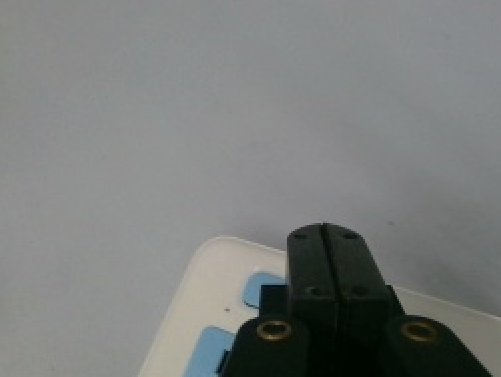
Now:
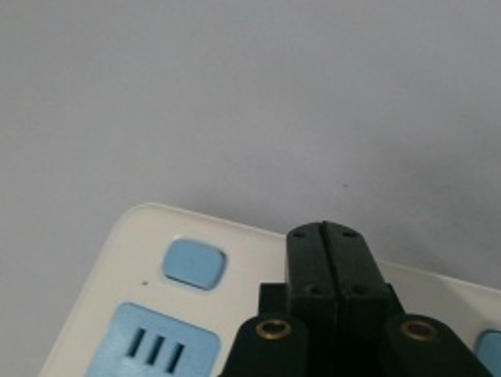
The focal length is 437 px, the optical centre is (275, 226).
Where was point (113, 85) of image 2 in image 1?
[166, 112]
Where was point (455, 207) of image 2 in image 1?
[488, 248]
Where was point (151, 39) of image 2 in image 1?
[202, 70]
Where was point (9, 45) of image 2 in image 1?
[58, 64]
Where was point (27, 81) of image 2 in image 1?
[79, 102]
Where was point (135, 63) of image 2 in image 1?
[187, 92]
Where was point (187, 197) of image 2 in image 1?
[244, 225]
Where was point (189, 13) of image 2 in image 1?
[238, 48]
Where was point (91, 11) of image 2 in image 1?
[140, 37]
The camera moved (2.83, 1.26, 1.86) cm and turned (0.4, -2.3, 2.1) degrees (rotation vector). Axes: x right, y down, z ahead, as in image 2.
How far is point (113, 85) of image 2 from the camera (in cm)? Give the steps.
Same point in image 1: (166, 112)
Lens distortion: small
Corrected for the turn = (166, 112) rotated by (-0.4, 2.3, -2.1) degrees = (181, 120)
Disparity in x = 181 - 113 = 68 px
Pixels from centre = 181 - 275 = -94 px
Depth = (focal length * move right - pixels from centre * move ahead) / disparity = (437 * 2.83 - (-94) * 1.86) / 68 = (1236.71 - (-174.84)) / 68 = 1411.55 / 68 = 20.8 cm
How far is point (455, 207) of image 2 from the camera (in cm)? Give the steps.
Same point in image 1: (488, 248)
Lens distortion: small
Corrected for the turn = (488, 248) rotated by (-0.4, 2.3, -2.1) degrees = (511, 243)
Disparity in x = 511 - 455 = 56 px
Pixels from centre = 511 - 275 = 236 px
Depth = (focal length * move right - pixels from centre * move ahead) / disparity = (437 * 2.83 - 236 * 1.86) / 56 = (1236.71 - 438.96) / 56 = 797.75 / 56 = 14.2 cm
